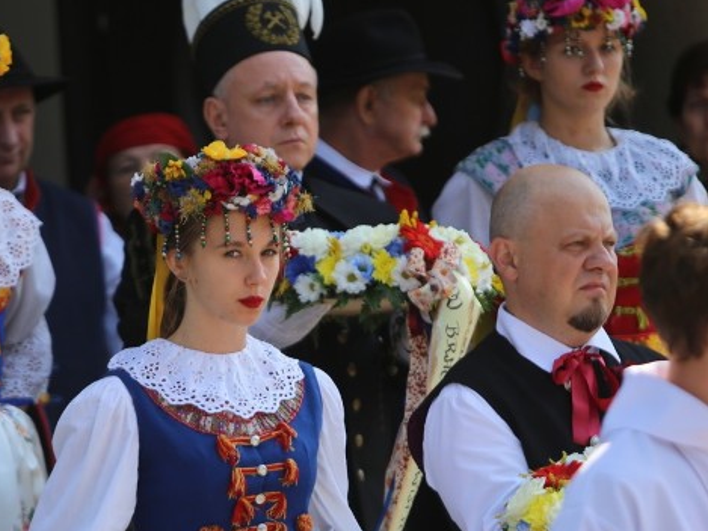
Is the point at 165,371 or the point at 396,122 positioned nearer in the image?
the point at 165,371

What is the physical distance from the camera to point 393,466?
10.1 meters

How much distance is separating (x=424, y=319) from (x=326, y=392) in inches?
40.3

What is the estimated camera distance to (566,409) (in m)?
8.79

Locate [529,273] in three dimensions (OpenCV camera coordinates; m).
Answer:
(0.39, 0.02, 9.00)

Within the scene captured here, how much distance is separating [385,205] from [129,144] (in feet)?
6.65

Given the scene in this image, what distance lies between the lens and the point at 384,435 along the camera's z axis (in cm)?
1083

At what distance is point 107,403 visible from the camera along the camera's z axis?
8316mm

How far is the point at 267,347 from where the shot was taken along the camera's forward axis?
906cm

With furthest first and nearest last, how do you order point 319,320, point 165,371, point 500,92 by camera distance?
1. point 500,92
2. point 319,320
3. point 165,371

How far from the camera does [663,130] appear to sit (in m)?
14.6

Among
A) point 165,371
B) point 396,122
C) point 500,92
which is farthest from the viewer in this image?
point 500,92

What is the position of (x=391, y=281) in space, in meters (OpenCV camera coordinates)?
(0.09, 0.04, 9.90)

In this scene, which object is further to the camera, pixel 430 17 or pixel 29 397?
pixel 430 17

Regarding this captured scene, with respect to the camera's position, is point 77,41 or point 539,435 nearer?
point 539,435

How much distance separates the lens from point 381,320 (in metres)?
10.4

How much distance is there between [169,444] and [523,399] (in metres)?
0.84

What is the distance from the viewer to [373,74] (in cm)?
1229

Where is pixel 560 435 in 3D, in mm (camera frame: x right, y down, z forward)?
(450, 370, 8680)

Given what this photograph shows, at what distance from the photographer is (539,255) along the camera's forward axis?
8.99 m

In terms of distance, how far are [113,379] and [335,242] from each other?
175 centimetres

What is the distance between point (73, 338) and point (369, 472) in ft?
6.28

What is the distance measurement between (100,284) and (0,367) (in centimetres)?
220
